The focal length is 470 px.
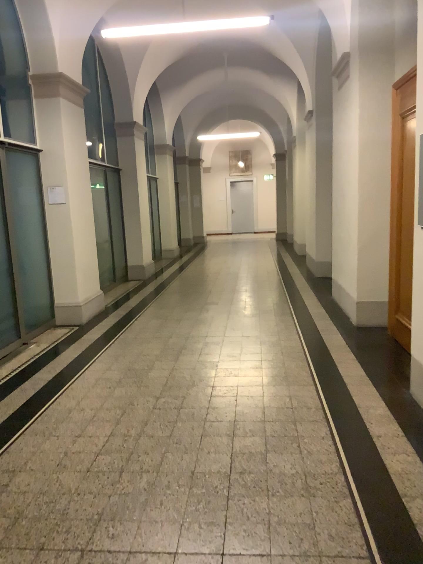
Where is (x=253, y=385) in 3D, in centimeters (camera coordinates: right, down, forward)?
(34, 87, 372)

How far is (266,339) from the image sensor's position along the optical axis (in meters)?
4.85

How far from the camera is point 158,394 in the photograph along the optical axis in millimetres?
3637

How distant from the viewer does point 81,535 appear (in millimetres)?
2129

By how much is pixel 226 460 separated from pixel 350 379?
58.5 inches

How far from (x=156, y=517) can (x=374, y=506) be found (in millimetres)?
1025

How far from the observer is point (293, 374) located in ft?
12.8

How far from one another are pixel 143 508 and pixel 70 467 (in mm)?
612

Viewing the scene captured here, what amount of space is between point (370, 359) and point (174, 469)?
2251 mm

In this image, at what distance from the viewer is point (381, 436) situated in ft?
9.29

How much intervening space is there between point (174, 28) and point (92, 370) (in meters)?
3.22

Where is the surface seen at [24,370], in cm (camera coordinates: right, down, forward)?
(-169, 86, 427)

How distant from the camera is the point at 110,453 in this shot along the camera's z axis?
2.80m

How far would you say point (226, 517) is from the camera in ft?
7.20

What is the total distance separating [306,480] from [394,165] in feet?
10.4

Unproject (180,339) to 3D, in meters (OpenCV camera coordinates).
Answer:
(-0.32, 0.67, 4.97)

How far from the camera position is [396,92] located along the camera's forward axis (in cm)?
437

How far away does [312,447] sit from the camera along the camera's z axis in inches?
109
